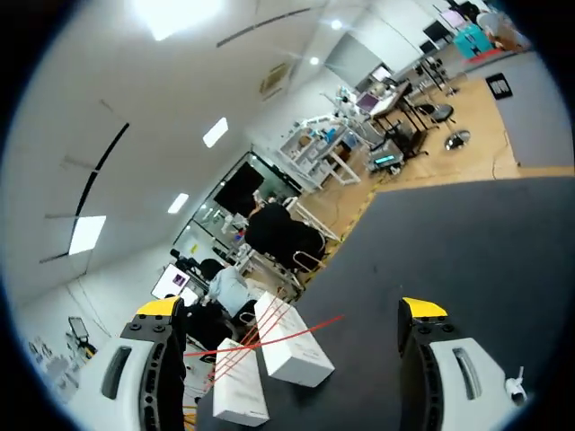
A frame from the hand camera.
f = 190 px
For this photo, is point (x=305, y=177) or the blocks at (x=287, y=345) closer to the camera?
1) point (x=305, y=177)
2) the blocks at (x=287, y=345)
2
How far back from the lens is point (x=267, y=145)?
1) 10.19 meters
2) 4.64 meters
2
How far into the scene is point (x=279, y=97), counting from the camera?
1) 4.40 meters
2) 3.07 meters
1
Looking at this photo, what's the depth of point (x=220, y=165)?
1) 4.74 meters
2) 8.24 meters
1
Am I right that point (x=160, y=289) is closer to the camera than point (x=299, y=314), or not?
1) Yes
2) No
2
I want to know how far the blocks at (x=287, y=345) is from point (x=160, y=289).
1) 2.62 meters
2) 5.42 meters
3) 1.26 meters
1
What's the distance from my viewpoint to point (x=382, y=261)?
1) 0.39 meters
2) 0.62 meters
1
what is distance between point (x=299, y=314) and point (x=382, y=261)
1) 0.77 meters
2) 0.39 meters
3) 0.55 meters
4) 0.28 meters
4
